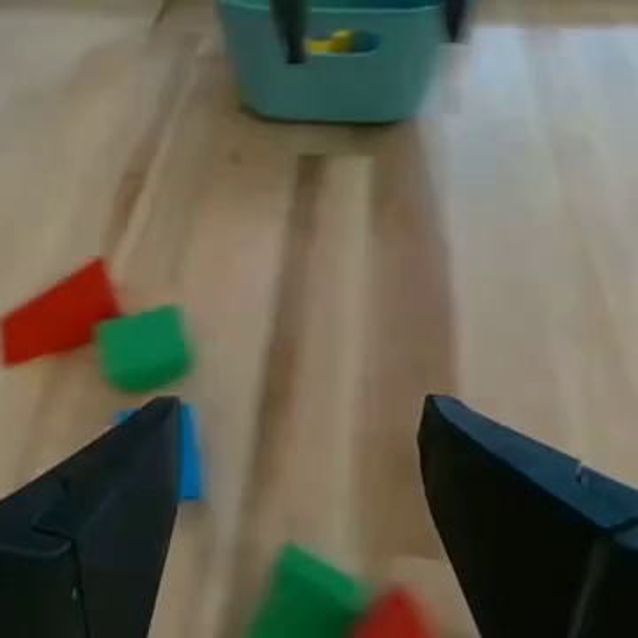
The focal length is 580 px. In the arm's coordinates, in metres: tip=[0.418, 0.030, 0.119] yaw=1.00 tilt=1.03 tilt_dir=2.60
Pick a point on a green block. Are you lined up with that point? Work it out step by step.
Green block: pixel (144, 346)
Going straight down, the gripper lands at: (301, 568)
Offset right in the image ~ -0.064 m
Offset up in the image ~ 0.094 m
Image right, in the arm's axes = (cos(yaw), sin(yaw)) = (cos(1.00), sin(1.00)) = (0.540, 0.841)
Image up, in the arm's axes = (-sin(yaw), cos(yaw)) = (-0.841, 0.540)
Move = offset right * image right + offset up * image up = -0.064 * (0.540, 0.841) + 0.094 * (-0.841, 0.540) = (-0.114, -0.003) m
Target = tip + move = (0.418, 0.030) + (-0.114, -0.003) = (0.304, 0.027) m
Distance to move = sqrt((-0.114)**2 + (-0.003)**2) = 0.114 m
Lined up (within 0.02 m)? 0.114 >= 0.02, so no
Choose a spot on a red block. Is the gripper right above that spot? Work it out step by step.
Red block: pixel (46, 328)
Going straight down, the gripper lands at: (301, 568)
Offset right in the image ~ -0.114 m
Offset up in the image ~ 0.112 m
Image right, in the arm's axes = (cos(yaw), sin(yaw)) = (cos(1.00), sin(1.00)) = (0.540, 0.841)
Image up, in the arm's axes = (-sin(yaw), cos(yaw)) = (-0.841, 0.540)
Move = offset right * image right + offset up * image up = -0.114 * (0.540, 0.841) + 0.112 * (-0.841, 0.540) = (-0.156, -0.035) m
Target = tip + move = (0.418, 0.030) + (-0.156, -0.035) = (0.262, -0.005) m
Distance to move = sqrt((-0.156)**2 + (-0.035)**2) = 0.160 m
Lined up (within 0.02 m)? 0.160 >= 0.02, so no
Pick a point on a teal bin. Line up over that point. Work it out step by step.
Teal bin: pixel (365, 85)
Going straight down, the gripper lands at: (301, 568)
Offset right in the image ~ 0.052 m
Offset up in the image ~ 0.264 m
Image right, in the arm's axes = (cos(yaw), sin(yaw)) = (cos(1.00), sin(1.00)) = (0.540, 0.841)
Image up, in the arm's axes = (-sin(yaw), cos(yaw)) = (-0.841, 0.540)
Move = offset right * image right + offset up * image up = 0.052 * (0.540, 0.841) + 0.264 * (-0.841, 0.540) = (-0.194, 0.186) m
Target = tip + move = (0.418, 0.030) + (-0.194, 0.186) = (0.224, 0.216) m
Distance to move = sqrt((-0.194)**2 + 0.186**2) = 0.269 m
Lined up to begin with (within 0.02 m)? 0.269 >= 0.02, so no
